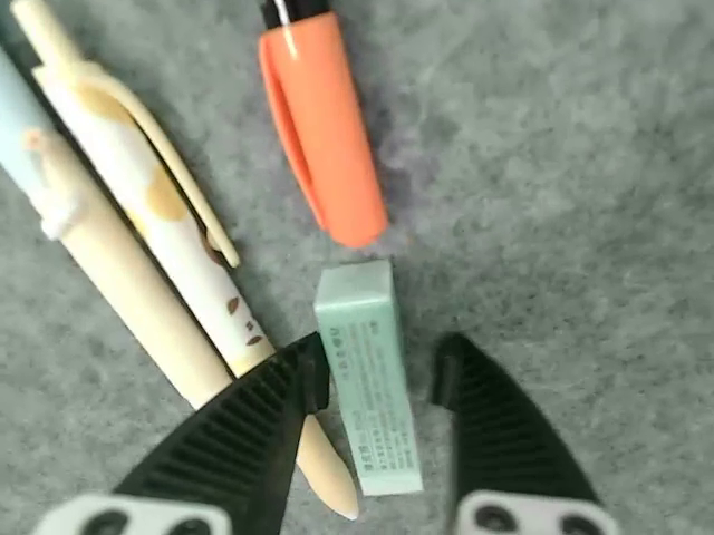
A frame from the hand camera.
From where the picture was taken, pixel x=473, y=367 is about 10.8 cm away.
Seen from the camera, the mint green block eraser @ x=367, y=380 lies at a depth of 10.9 cm.
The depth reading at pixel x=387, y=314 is 10.0 cm.
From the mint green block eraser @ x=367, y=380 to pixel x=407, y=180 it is 4.4 cm.
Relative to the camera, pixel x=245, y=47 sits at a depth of 9.1 cm.
